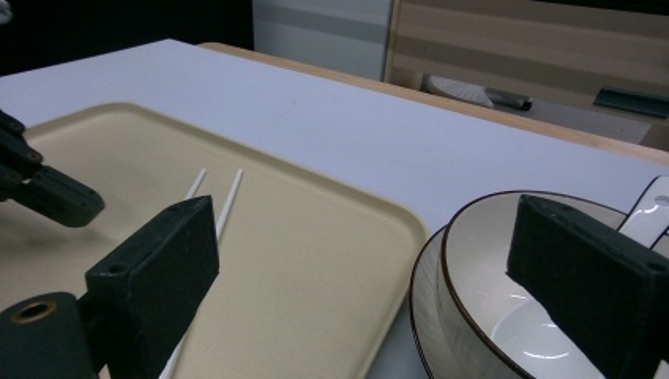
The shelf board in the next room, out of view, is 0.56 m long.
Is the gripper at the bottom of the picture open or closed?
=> The gripper is open.
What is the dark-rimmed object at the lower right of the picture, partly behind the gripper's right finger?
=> A white bowl
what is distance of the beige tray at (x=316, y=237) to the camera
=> Roughly 240 mm.
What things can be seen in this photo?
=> Tray, chopsticks, bowl, spoon, table, black gripper fingers
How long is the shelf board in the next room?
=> The shelf board in the next room is 0.56 m long.
